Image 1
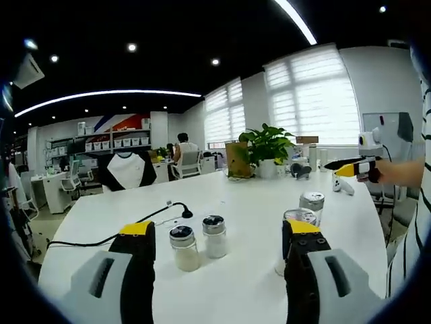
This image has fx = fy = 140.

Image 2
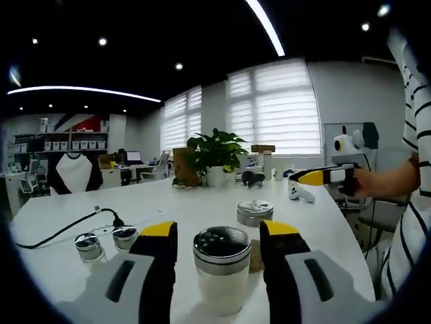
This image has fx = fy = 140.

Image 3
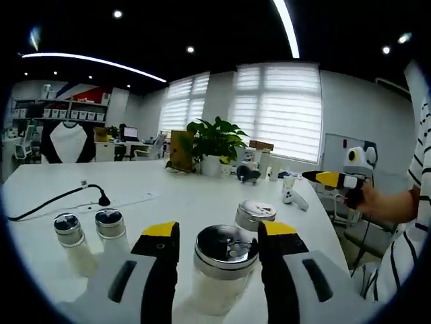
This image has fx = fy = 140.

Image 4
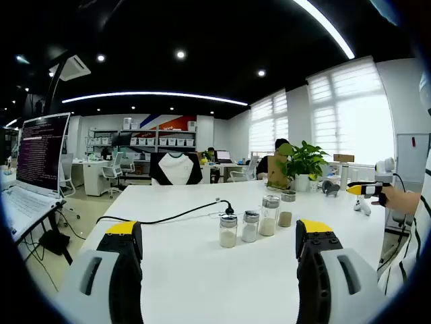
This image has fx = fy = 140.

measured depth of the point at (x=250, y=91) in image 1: 281 cm
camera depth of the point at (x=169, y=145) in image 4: 473 cm
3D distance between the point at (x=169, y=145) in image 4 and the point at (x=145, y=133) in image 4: 112 cm
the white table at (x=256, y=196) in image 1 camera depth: 61 cm
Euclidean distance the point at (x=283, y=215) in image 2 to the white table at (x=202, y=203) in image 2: 33 cm
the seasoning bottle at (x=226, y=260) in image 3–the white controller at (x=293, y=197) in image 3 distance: 54 cm
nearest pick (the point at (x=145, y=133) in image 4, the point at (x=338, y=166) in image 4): the point at (x=338, y=166) in image 4
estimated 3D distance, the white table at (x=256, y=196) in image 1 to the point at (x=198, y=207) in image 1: 26 cm
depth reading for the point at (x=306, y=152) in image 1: 159 cm
